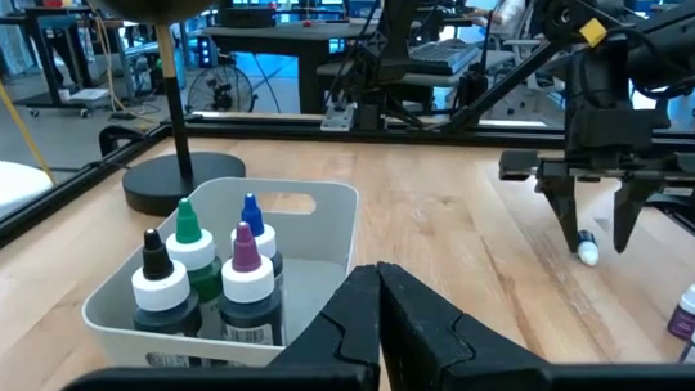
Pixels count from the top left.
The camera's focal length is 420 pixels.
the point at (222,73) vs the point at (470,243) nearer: point at (470,243)
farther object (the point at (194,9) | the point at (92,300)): point at (194,9)
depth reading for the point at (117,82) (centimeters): 463
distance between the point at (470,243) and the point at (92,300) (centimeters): 35
